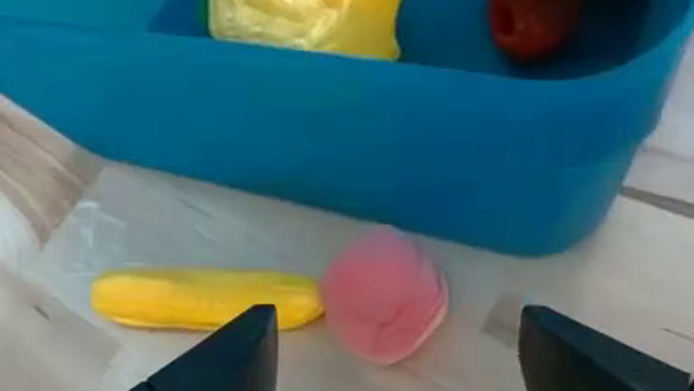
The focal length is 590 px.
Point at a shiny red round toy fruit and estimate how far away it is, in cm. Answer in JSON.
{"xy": [535, 8], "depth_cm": 14.9}
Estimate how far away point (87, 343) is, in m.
0.160
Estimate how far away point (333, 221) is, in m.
0.155
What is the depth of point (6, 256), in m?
0.184
